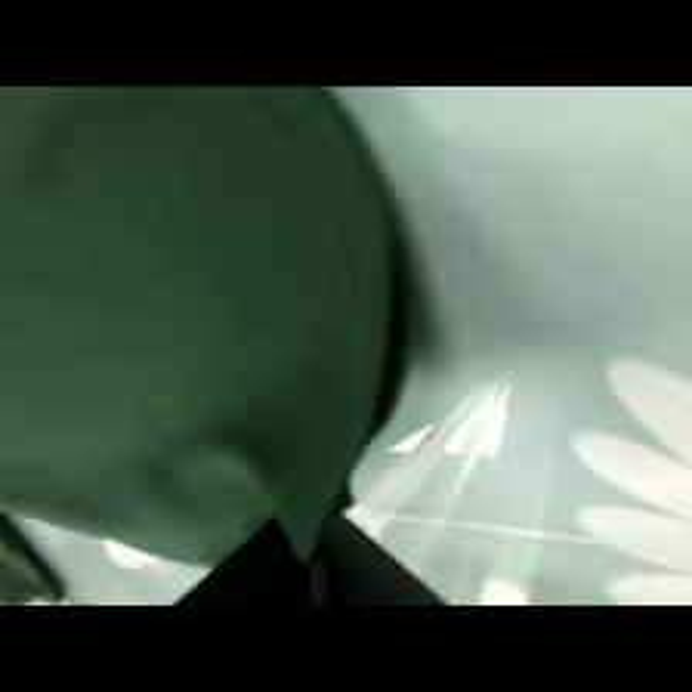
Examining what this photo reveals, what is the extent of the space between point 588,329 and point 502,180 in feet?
0.118

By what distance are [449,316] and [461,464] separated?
1.94 inches

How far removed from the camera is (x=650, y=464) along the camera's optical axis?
0.524ft

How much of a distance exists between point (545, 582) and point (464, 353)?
7.8 cm

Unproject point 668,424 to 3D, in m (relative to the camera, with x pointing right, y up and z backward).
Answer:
(0.078, -0.009, -0.150)

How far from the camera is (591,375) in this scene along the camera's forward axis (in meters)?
0.154

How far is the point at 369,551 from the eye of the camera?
158 millimetres

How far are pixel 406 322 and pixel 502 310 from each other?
29 mm

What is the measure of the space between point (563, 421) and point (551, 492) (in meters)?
0.026

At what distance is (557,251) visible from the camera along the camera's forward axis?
5.57 inches

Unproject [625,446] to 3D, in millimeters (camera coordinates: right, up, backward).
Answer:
(74, -14, -161)

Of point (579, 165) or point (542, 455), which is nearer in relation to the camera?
point (579, 165)

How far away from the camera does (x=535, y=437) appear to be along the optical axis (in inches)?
6.86

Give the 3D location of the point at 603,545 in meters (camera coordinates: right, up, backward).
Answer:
(0.078, -0.041, -0.182)

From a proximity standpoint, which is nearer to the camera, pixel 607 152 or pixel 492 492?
pixel 607 152

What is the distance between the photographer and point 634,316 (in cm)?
14.0

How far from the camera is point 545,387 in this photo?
0.535 ft

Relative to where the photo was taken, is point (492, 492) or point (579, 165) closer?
point (579, 165)

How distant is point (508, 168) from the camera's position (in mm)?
137

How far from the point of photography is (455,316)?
0.547 ft

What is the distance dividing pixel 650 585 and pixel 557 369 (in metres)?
0.067
